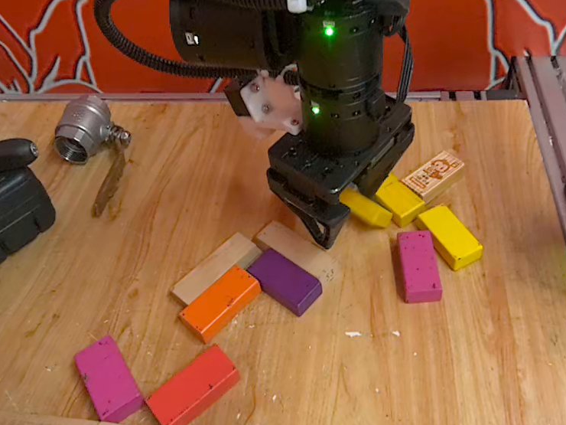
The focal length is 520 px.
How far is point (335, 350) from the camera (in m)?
0.40
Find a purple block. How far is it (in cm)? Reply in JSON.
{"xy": [112, 388], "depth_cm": 37.0}
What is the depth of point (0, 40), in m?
0.68
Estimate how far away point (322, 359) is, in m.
0.39
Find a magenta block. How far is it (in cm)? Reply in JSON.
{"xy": [418, 276], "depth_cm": 41.8}
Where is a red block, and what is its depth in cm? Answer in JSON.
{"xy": [184, 397], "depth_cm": 36.2}
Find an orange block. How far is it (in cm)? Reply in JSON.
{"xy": [225, 299], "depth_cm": 41.6}
